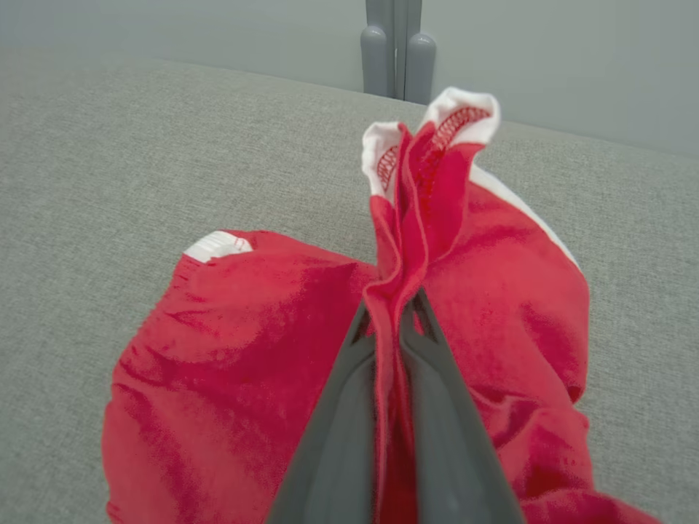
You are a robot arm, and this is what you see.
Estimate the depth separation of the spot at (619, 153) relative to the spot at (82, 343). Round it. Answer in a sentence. It's 4 cm farther away.
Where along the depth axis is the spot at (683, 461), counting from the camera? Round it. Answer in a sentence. That's 15 cm.
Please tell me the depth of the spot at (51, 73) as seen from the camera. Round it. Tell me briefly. Close to 31 cm.
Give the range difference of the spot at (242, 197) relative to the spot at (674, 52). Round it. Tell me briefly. Close to -16 cm.
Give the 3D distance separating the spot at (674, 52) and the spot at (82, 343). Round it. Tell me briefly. Just about 63 cm.
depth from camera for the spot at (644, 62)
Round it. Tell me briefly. 41 cm, roughly.
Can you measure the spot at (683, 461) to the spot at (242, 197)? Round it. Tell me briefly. Estimated: 26 cm.
